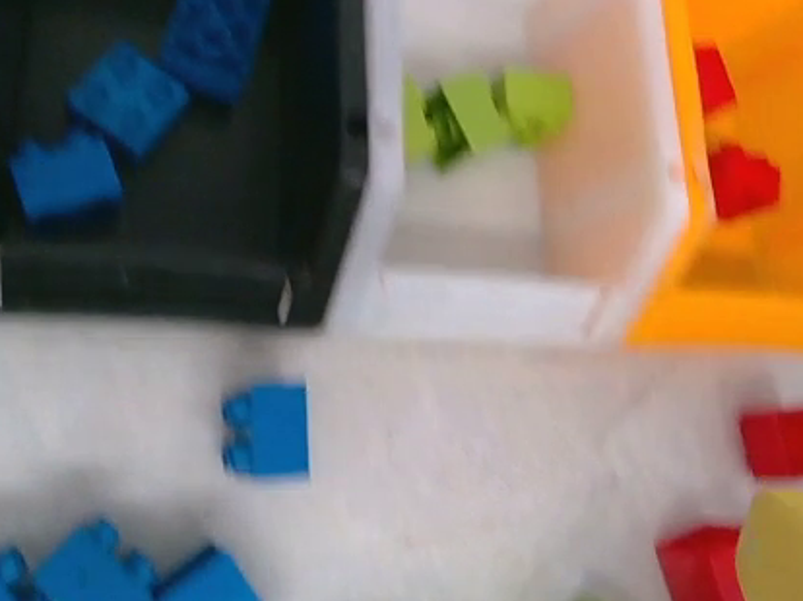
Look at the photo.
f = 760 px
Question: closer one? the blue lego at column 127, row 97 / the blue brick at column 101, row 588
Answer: blue brick

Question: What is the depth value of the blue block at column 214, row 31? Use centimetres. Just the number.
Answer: 28.8

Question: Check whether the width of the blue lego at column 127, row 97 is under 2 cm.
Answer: no

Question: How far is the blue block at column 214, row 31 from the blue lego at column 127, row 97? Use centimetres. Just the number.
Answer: 4.3

